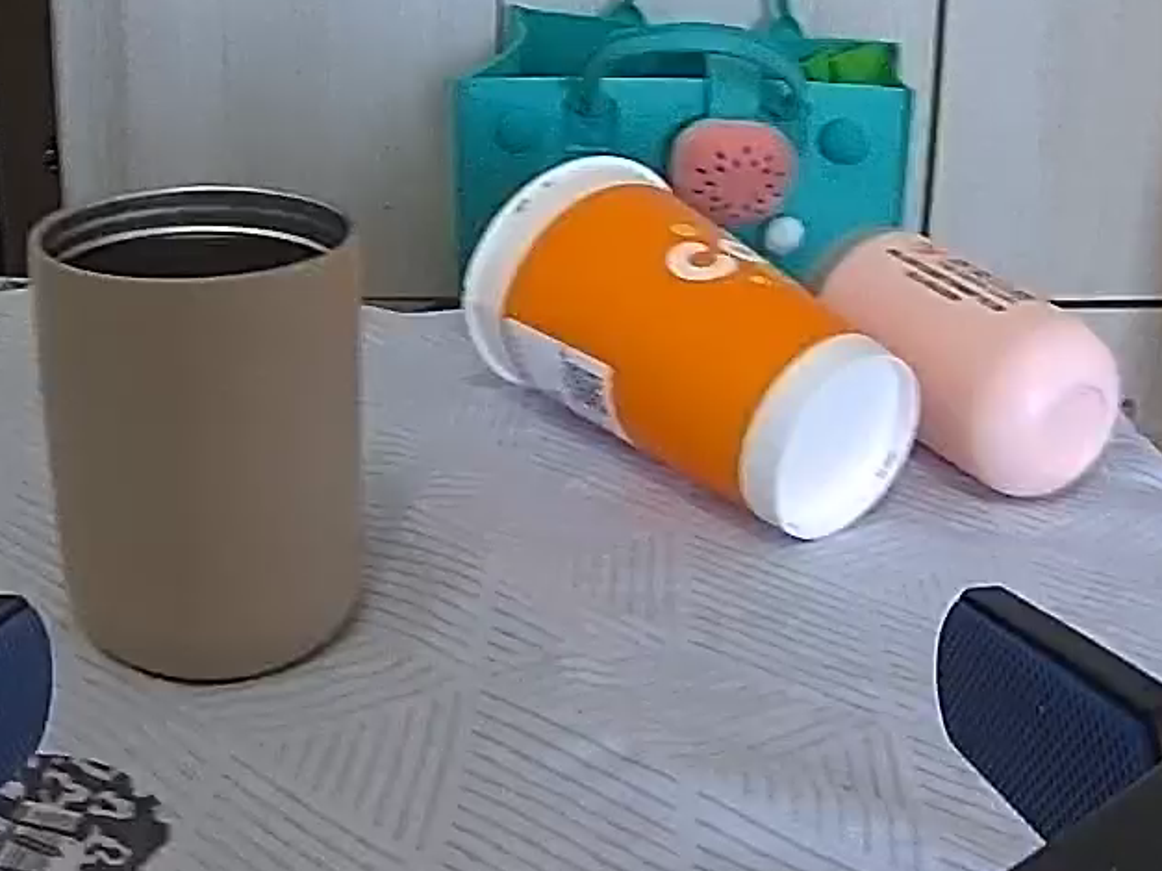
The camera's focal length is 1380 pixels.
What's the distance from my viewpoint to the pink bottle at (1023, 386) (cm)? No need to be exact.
39 centimeters

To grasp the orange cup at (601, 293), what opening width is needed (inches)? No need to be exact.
3 inches

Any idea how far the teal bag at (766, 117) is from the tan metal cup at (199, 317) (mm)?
637 millimeters

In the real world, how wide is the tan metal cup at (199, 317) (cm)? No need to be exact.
7 centimeters

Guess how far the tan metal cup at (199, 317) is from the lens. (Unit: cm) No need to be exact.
28 centimeters

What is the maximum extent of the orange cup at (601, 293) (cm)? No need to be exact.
15 centimeters

